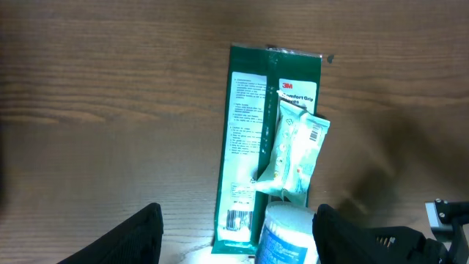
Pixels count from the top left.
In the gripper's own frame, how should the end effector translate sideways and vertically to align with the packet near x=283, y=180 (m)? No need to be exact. 0.06 m to the right / 0.12 m down
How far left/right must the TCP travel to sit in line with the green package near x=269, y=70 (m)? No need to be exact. 0.05 m to the right
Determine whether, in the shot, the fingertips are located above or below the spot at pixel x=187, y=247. Above
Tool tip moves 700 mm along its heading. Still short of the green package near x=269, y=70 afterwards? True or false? False
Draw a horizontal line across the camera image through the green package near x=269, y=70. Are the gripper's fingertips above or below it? Below
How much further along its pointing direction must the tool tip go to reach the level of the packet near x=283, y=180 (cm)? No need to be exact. Approx. 19 cm
